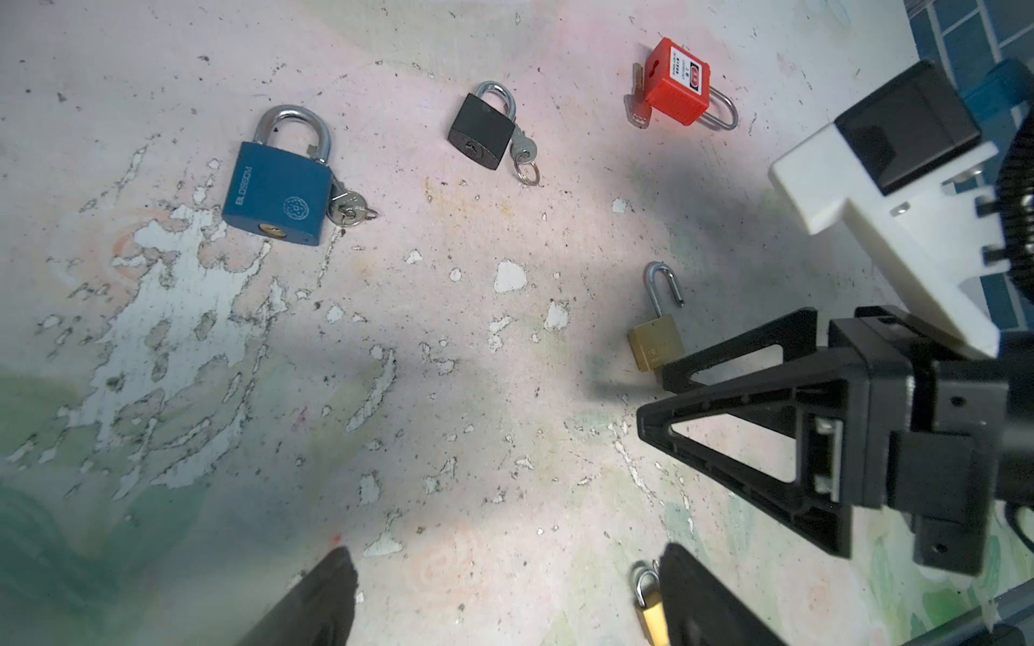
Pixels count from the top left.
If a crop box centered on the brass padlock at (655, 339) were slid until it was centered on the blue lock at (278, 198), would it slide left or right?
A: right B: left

B

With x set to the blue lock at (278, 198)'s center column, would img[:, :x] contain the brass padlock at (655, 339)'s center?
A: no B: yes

A

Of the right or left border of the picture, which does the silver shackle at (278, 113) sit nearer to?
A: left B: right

A

